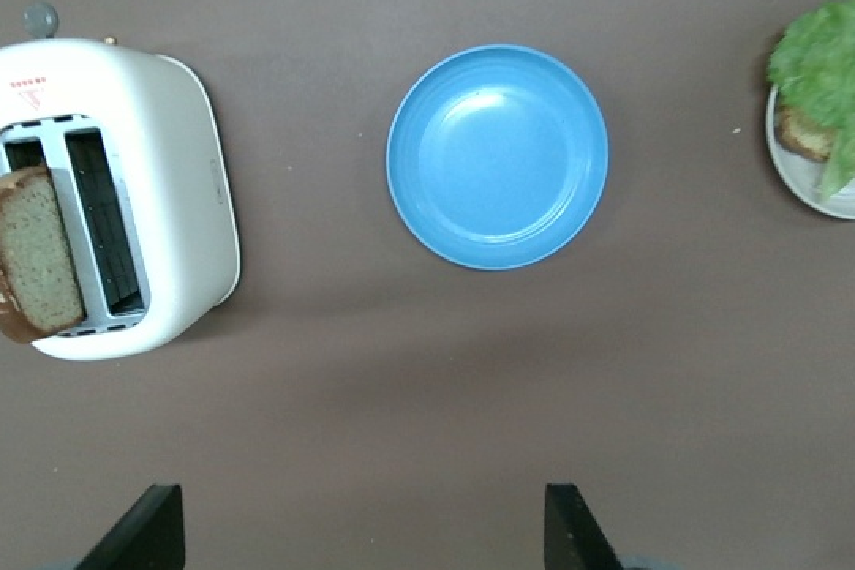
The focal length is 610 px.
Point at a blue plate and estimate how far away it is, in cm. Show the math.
Position in the image: (497, 149)
Opposite edges: (497, 46), (497, 269)
Span in the image = 269 - 46 = 223 px
True span ~ 19.9 cm
Distance = focal length * true span / span in the image = 610 * 19.9 / 223 = 54.4 cm
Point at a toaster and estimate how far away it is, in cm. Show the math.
Position in the image: (117, 117)
Opposite edges: (64, 38), (142, 350)
Span in the image = sqrt((142 - 64)**2 + (350 - 38)**2) = 322 px
True span ~ 21.7 cm
Distance = focal length * true span / span in the image = 610 * 21.7 / 322 = 41.1 cm
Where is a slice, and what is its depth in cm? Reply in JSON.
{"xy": [15, 242], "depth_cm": 37.1}
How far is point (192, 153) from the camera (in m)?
0.48
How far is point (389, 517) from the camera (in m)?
0.65
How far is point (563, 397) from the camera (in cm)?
62.0
